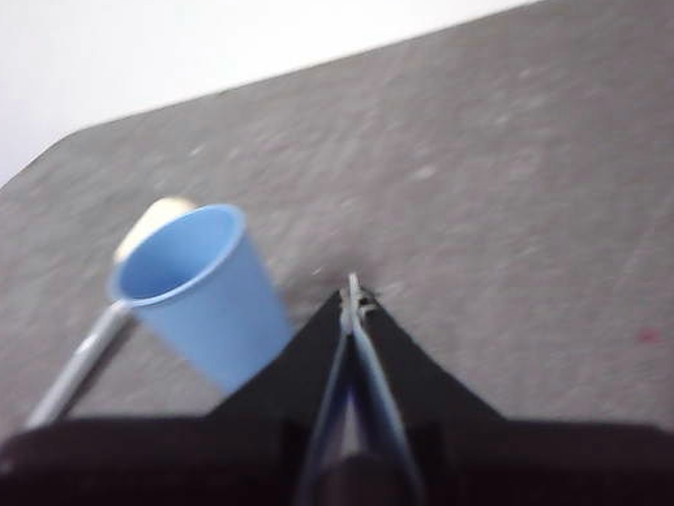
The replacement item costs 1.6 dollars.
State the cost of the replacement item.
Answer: The replacement item costs 1.6 dollars.
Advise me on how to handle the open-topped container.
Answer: Grip it gently by its side or rim so that it doesn't get squashed or knocked over.
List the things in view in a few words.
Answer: A blue cup, a pale-ended object with a metallic rod, and gripper jaws.
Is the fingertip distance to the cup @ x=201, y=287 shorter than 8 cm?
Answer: No
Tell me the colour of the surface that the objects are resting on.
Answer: The surface is grey.
